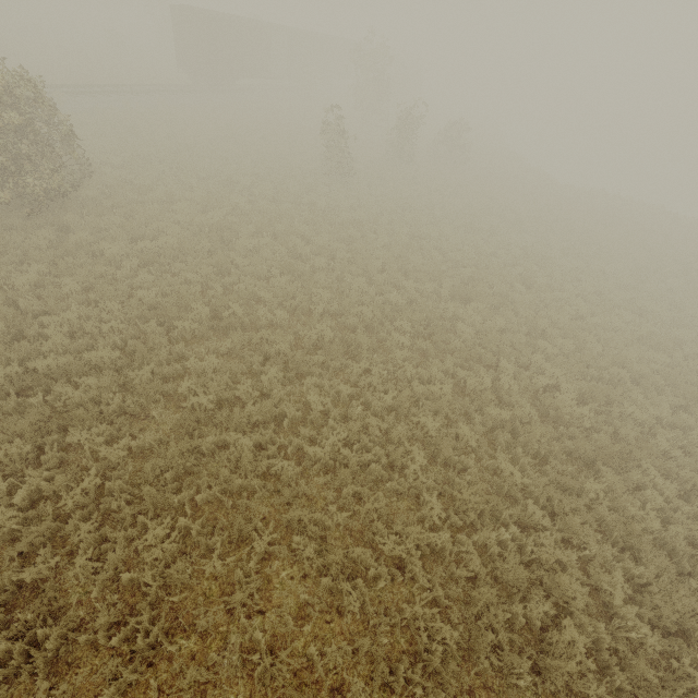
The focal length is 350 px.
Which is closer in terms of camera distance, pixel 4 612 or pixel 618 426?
pixel 4 612

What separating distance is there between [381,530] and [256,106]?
33634mm

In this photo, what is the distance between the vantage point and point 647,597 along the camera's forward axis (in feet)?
19.9

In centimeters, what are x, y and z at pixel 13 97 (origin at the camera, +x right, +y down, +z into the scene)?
(-941, -705, 979)

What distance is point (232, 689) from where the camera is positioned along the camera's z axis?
4.53 metres

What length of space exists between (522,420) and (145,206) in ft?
48.8

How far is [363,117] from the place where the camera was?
3097 centimetres

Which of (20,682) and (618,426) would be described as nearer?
(20,682)

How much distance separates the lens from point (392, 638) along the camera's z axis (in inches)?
209

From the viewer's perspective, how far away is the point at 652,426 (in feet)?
32.3

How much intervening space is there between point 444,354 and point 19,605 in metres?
9.66

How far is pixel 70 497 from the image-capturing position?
17.8 feet

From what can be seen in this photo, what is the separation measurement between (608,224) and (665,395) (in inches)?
641

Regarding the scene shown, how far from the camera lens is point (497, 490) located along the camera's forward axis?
7.51 m

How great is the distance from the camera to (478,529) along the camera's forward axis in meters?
6.80

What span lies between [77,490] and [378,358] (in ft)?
22.4

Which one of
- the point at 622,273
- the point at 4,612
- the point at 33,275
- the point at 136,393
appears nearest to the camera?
the point at 4,612

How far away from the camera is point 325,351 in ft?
29.5

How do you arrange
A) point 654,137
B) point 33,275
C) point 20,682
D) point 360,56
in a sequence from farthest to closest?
point 654,137, point 360,56, point 33,275, point 20,682

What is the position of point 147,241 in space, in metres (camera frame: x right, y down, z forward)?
(-6.27, -3.35, 10.88)

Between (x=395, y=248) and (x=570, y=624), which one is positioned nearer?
(x=570, y=624)
